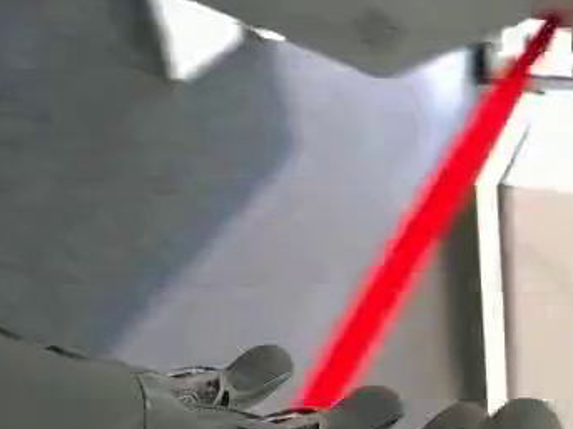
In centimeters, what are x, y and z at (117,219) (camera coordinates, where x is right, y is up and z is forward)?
(-37.3, -1.3, 168.2)

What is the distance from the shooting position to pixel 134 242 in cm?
172.6

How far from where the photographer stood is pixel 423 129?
310.1 centimetres

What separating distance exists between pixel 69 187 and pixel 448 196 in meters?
0.916

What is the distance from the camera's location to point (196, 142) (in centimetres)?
187.7

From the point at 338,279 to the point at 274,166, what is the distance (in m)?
0.603

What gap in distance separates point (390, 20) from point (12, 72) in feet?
2.371

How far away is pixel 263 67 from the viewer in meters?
2.082

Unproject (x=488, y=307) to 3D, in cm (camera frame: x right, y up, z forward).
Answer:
(101.8, -47.0, 353.2)

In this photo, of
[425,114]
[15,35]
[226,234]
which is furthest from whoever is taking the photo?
[425,114]

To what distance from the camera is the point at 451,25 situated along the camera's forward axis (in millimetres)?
1300

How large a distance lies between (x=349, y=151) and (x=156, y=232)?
98.9cm

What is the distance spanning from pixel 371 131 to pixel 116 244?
1.283 m

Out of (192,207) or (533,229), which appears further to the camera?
(533,229)

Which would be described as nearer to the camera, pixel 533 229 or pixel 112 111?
pixel 112 111

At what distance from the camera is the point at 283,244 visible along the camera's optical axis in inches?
89.15

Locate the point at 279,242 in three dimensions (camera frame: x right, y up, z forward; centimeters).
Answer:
(-1.4, -8.8, 223.8)

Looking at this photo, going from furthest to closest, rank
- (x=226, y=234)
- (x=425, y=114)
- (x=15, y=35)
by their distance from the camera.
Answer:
1. (x=425, y=114)
2. (x=226, y=234)
3. (x=15, y=35)

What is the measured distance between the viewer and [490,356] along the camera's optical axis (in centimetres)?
365.0

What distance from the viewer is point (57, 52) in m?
1.523

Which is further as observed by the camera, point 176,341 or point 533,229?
point 533,229

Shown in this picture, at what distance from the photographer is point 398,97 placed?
9.415 feet

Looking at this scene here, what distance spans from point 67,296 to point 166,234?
310 mm
